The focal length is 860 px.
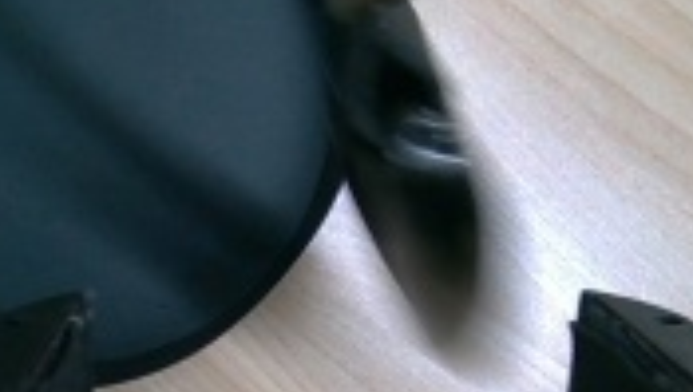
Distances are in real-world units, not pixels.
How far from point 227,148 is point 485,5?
85mm

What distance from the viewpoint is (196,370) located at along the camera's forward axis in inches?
9.40

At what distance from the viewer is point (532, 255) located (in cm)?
26.1

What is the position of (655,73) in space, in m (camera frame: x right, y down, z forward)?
(0.090, -0.035, 0.270)

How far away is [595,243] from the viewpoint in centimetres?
26.5

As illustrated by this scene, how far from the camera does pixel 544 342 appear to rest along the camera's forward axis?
26.0cm

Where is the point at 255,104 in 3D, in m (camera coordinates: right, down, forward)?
(-0.026, -0.025, 0.245)

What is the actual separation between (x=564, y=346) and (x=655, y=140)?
67mm

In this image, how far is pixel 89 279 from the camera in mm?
234

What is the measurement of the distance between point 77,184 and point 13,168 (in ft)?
0.058

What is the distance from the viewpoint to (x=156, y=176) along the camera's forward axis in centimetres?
23.9

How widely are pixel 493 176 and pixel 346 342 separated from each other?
0.064m

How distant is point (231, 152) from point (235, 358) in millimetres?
58

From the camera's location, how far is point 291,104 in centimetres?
24.7

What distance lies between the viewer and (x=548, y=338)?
261mm

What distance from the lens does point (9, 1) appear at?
232 millimetres

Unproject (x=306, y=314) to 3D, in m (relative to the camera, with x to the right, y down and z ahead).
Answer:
(-0.012, 0.034, 0.246)

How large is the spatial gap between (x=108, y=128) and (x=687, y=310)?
180 millimetres
